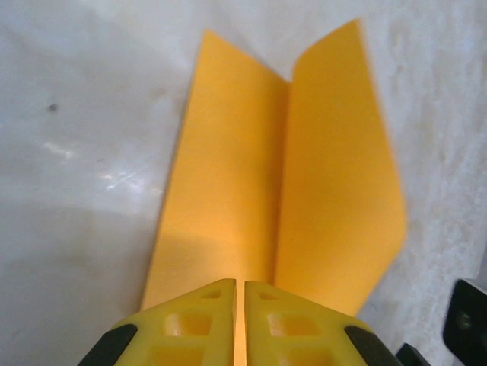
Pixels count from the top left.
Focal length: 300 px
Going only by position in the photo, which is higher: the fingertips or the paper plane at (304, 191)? The paper plane at (304, 191).
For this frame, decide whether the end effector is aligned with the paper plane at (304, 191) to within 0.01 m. No.
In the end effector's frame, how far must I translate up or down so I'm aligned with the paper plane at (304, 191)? Up by 0.023 m.
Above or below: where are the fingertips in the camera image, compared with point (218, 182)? Below.
